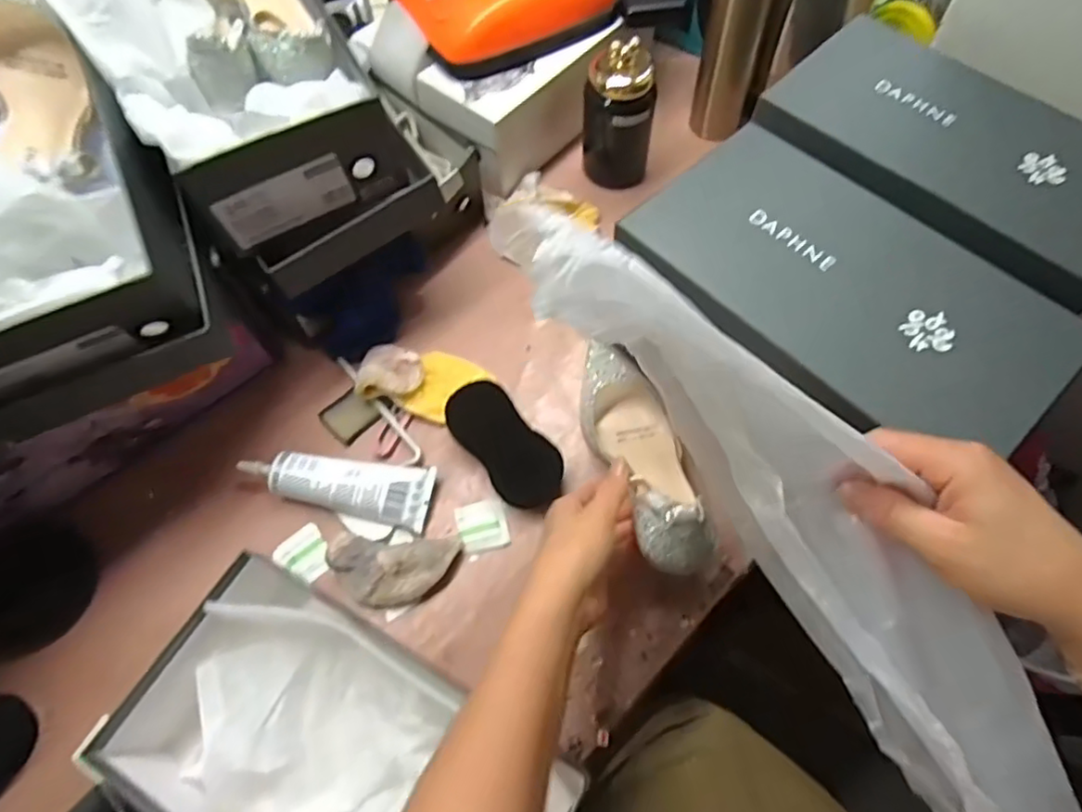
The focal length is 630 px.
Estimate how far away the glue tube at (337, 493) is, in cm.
57.0
